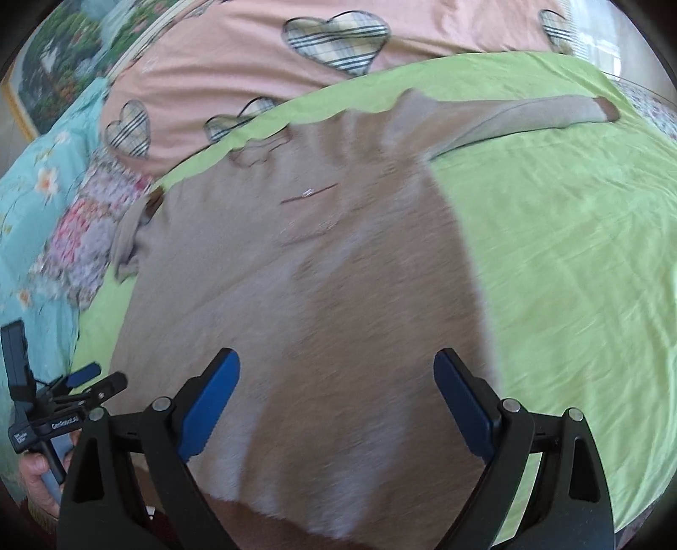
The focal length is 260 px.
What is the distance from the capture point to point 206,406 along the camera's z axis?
7.5 cm

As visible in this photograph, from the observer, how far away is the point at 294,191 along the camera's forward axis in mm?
324

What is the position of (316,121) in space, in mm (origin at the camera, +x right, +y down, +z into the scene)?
(-35, -291, 416)

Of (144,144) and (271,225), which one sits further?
(144,144)

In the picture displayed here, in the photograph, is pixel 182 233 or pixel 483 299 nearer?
pixel 483 299

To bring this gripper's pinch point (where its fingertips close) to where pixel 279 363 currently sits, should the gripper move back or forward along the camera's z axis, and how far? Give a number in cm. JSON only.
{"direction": "forward", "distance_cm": 5.8}

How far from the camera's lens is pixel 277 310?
0.713 feet

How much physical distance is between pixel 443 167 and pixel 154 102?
0.670 m

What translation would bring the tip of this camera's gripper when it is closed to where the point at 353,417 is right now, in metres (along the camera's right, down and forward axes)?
(0.009, 0.044, 0.007)

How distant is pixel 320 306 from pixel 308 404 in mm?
76

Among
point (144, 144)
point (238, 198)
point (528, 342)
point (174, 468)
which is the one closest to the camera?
point (174, 468)

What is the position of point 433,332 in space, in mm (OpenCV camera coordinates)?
(56, 30, 140)

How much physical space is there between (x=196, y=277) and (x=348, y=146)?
0.867 ft

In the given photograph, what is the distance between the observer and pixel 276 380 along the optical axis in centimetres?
18.0

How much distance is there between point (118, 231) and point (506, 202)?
0.670m

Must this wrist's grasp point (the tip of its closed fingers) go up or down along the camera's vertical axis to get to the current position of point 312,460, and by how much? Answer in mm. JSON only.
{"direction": "down", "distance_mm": 74}

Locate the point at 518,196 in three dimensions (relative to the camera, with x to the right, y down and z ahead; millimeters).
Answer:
(158, -72, 175)

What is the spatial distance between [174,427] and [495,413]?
0.328 feet

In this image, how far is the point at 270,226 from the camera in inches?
11.57

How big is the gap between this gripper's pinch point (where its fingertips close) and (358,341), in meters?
0.040

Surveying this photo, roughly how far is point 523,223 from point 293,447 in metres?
0.230

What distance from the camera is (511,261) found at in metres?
0.147

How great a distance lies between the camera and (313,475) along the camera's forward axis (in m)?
0.124

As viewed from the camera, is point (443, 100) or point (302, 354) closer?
point (302, 354)

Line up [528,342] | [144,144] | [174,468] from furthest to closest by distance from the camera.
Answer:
[144,144] > [528,342] > [174,468]

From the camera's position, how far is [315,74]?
1.355 feet

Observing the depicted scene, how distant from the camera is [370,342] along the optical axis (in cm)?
16.0
